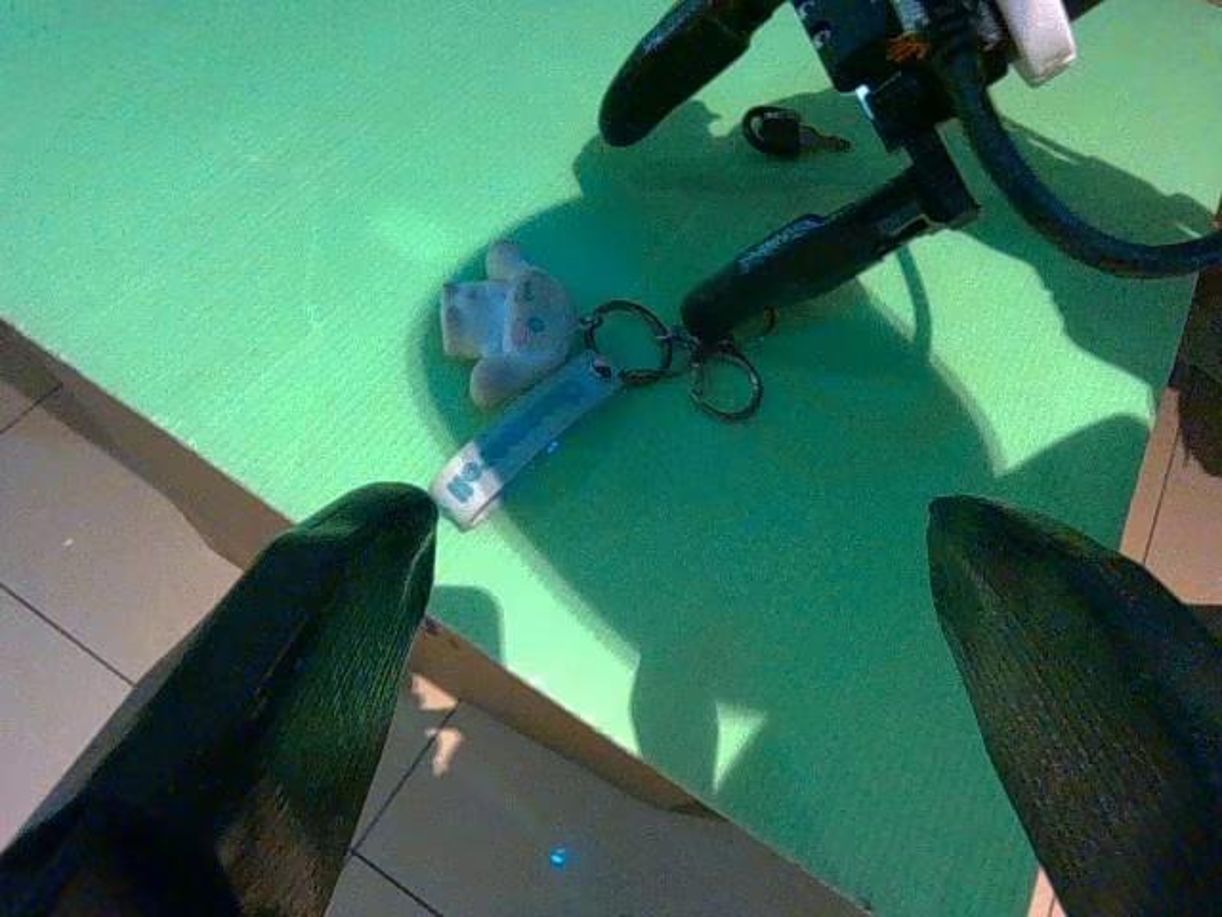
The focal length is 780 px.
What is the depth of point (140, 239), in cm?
22.5
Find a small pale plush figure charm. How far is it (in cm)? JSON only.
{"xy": [510, 323], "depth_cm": 20.9}
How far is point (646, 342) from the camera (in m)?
0.24
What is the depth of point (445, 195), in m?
0.25
